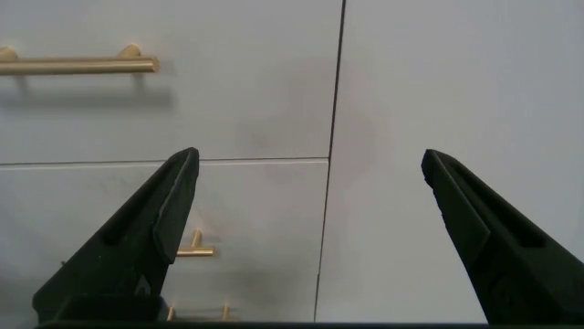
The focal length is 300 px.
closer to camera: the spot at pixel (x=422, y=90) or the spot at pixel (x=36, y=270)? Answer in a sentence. It's the spot at pixel (x=422, y=90).
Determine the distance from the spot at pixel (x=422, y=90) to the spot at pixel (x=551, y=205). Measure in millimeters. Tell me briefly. About 306 mm, straight-line.
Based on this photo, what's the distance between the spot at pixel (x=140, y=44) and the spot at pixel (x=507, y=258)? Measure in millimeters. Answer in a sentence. It comes to 248 mm.
